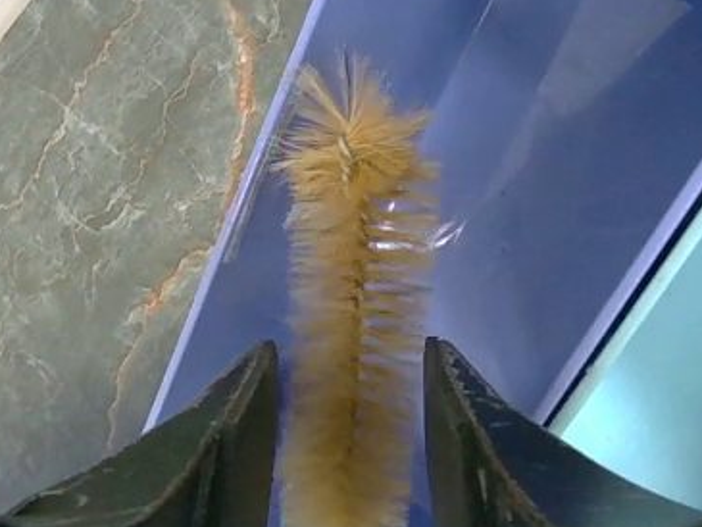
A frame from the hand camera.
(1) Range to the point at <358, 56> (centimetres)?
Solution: It's roughly 15.0 cm from the lens.
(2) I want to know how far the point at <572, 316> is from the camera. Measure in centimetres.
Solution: I'd say 19.3 cm.
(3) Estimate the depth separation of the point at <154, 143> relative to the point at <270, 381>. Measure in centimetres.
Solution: The point at <154, 143> is farther by 12.1 cm.
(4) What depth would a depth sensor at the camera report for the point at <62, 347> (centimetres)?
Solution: 30.0 cm or so.
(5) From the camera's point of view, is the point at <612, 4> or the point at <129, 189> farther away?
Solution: That would be the point at <129, 189>.
